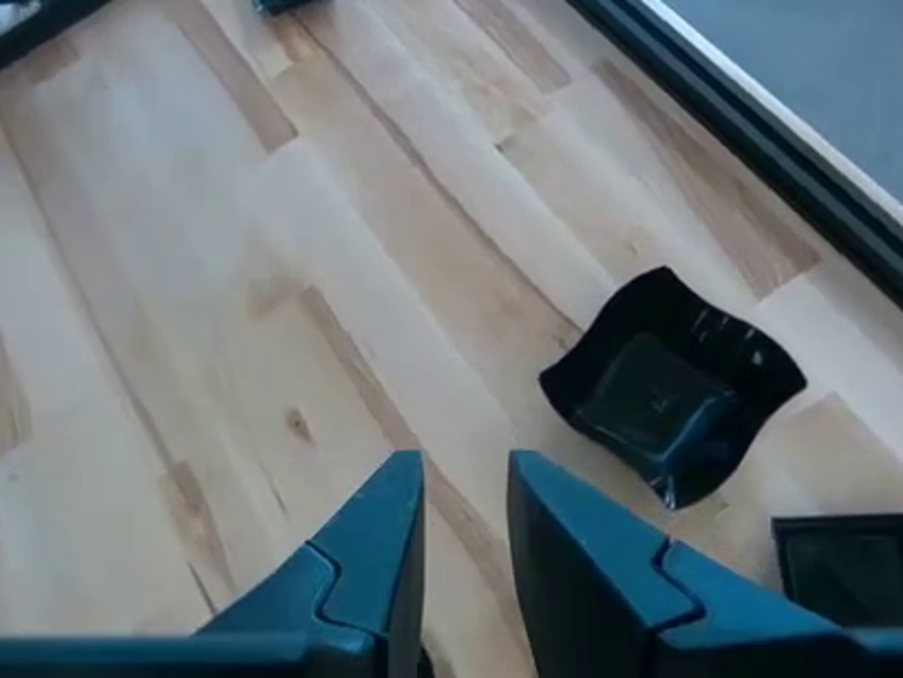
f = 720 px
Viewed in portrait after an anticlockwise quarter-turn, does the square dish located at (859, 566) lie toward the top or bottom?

top

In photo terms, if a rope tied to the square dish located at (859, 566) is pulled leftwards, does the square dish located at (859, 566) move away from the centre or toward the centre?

toward the centre

